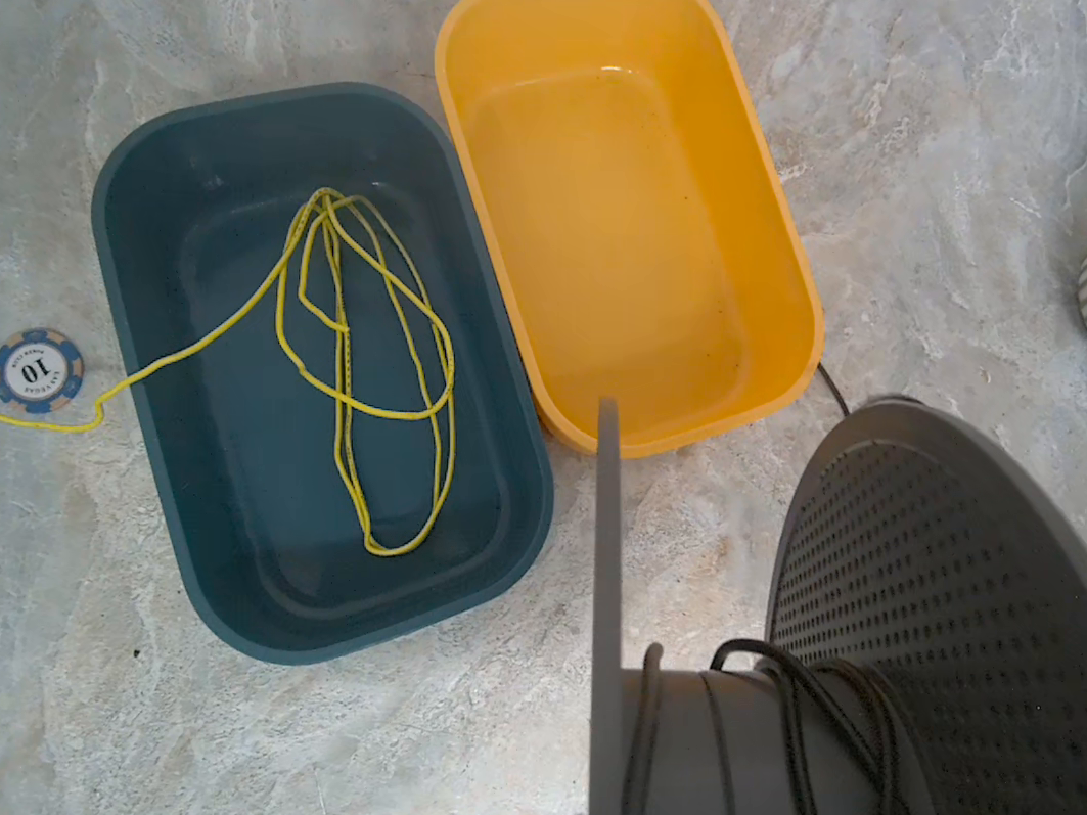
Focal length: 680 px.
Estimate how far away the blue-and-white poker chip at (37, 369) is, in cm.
32.8
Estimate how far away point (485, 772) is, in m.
0.363
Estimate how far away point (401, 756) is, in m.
0.356
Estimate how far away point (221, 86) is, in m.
0.386
